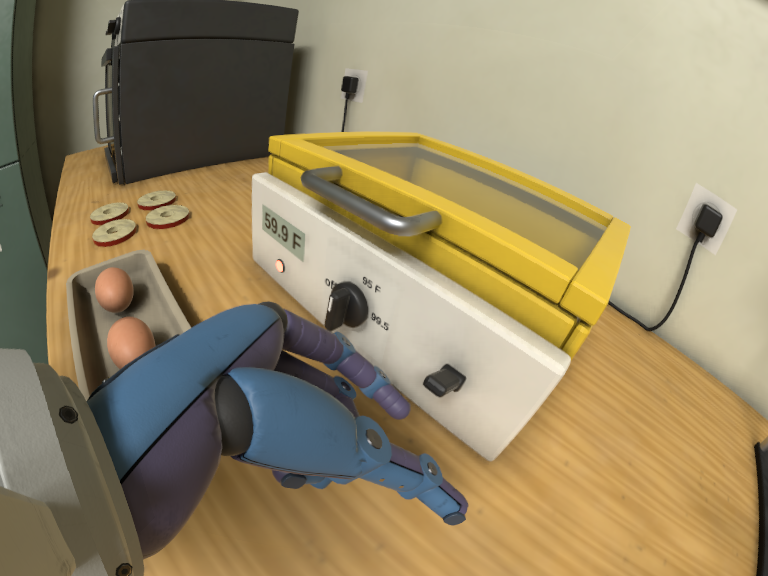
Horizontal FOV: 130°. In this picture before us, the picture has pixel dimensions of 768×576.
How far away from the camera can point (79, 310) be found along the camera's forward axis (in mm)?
243

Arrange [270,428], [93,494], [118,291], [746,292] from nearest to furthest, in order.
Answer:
[93,494] < [270,428] < [118,291] < [746,292]

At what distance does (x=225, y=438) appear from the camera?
7.2 cm

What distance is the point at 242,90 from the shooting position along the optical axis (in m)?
0.618

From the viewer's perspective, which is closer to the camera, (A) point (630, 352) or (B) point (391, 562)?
(B) point (391, 562)

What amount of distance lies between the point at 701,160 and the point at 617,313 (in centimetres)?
27.5

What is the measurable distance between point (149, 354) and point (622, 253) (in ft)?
0.999

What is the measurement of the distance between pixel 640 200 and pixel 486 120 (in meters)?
0.291

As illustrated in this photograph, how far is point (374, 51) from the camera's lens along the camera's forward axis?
61.9 centimetres

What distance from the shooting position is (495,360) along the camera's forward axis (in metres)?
0.196

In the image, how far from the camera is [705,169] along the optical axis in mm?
303

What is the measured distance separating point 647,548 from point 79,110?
5.832 feet

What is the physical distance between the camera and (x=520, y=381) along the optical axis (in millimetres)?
187

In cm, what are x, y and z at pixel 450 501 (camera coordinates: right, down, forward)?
(3.0, 9.7, 13.1)

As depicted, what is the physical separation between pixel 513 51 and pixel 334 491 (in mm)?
631

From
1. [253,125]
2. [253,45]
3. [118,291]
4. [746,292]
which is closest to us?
[118,291]

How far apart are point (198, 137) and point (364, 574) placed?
2.549ft

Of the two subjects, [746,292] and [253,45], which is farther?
[253,45]

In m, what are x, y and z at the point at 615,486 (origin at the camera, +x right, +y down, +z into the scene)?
(0.201, 0.172, 0.210)

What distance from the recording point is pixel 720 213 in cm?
29.3

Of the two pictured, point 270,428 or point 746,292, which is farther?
point 746,292

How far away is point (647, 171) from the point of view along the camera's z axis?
0.371 metres

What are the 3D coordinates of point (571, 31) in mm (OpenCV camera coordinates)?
(289, -396, 360)
